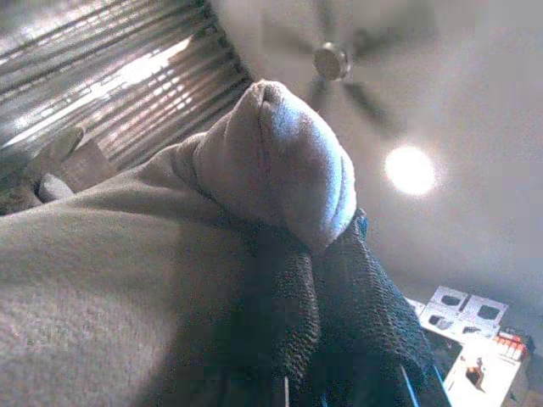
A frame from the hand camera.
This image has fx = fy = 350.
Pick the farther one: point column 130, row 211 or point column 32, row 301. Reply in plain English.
Given point column 130, row 211 and point column 32, row 301, the farther one from the lens is point column 130, row 211.
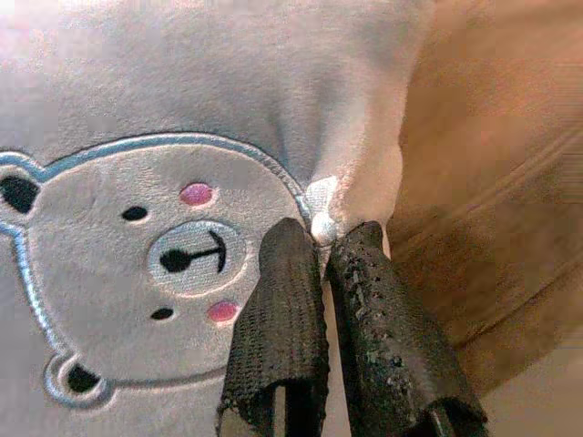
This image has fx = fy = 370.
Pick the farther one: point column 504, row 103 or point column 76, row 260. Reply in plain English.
Given point column 504, row 103 and point column 76, row 260, the farther one from the lens is point column 504, row 103.
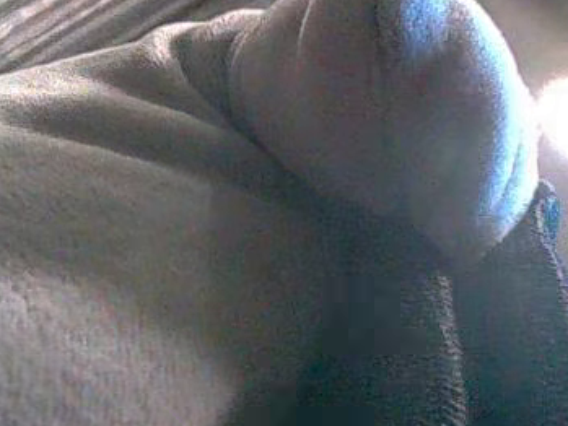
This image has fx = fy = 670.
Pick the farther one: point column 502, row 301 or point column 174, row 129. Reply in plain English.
Given point column 502, row 301 and point column 174, row 129, the farther one from the lens is point column 174, row 129.
